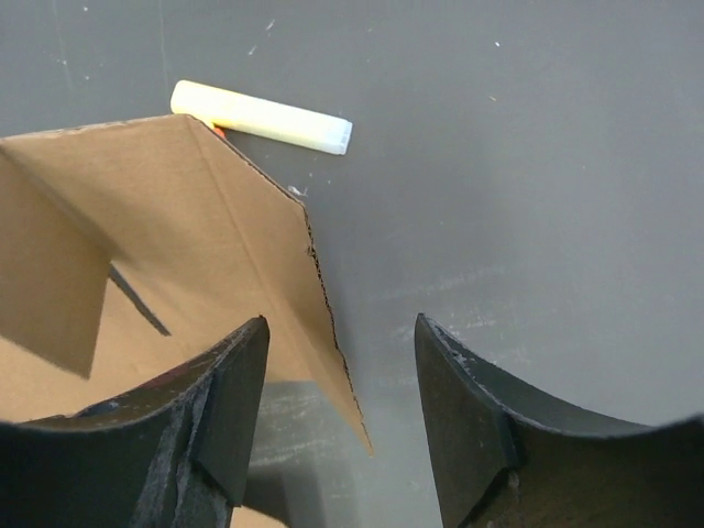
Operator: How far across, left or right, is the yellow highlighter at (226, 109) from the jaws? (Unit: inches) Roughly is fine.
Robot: Should be 3 in to the left.
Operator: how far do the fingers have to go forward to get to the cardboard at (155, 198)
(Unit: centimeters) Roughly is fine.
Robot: Looks like 3 cm.
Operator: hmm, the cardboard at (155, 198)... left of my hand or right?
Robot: Left, no doubt.
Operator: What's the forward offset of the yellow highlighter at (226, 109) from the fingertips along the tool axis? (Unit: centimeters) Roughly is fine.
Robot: Looks like 17 cm.
